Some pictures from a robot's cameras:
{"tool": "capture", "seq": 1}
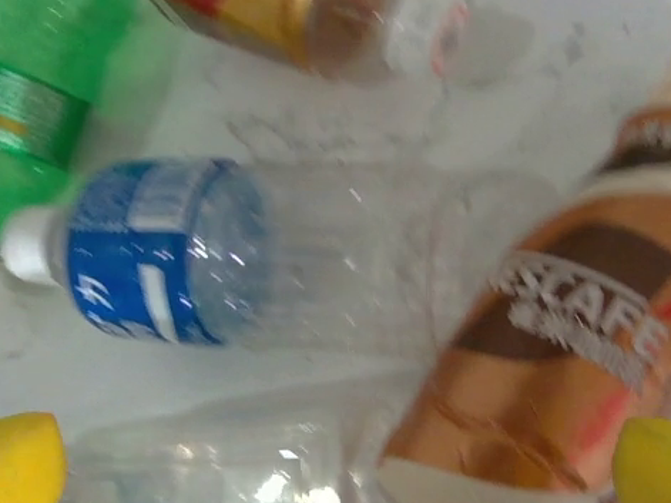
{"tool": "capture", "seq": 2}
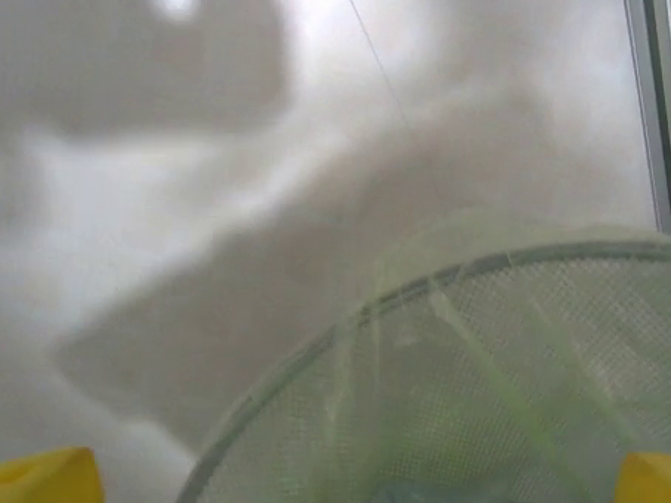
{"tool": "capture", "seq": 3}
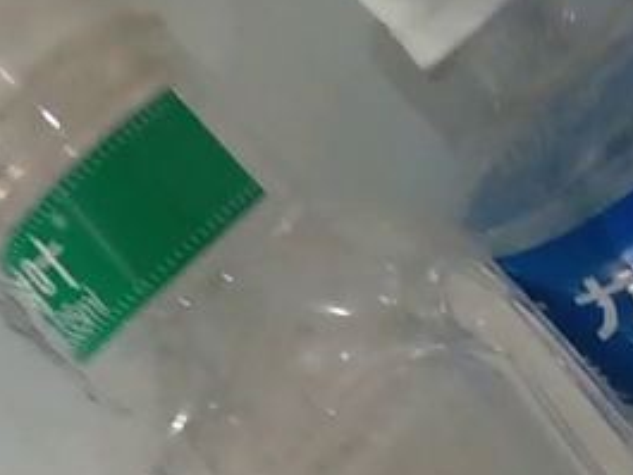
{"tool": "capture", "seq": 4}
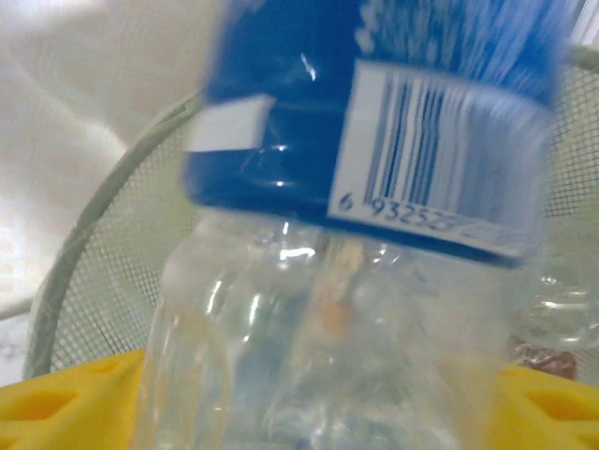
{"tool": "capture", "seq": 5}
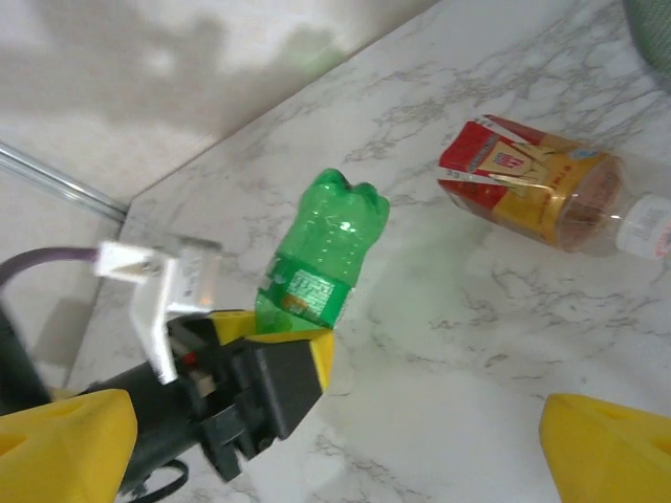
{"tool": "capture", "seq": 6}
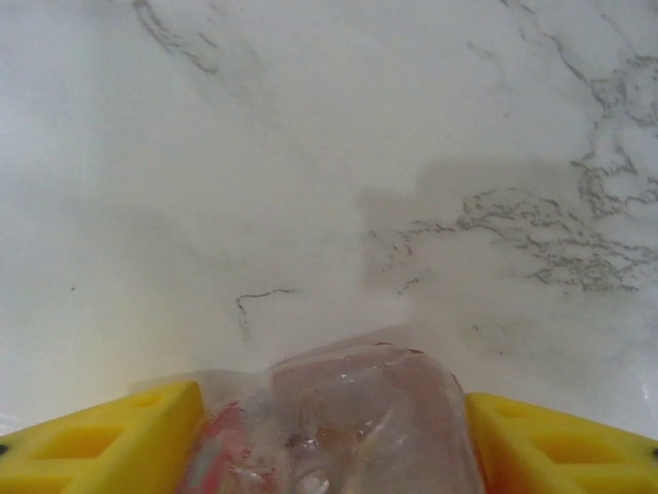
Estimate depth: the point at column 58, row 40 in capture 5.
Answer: Estimated at 0.524 m.
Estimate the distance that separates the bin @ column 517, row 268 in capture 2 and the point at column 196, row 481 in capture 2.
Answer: Estimated: 0.160 m.
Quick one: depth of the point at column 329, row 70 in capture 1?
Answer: Depth: 0.212 m.
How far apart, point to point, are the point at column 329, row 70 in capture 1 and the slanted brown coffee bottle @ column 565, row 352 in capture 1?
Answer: Roughly 0.134 m.
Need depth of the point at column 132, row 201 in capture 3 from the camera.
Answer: 0.113 m.
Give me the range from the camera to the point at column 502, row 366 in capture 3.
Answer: That's 0.119 m.
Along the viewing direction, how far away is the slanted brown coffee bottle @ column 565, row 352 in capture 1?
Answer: 0.135 m from the camera.
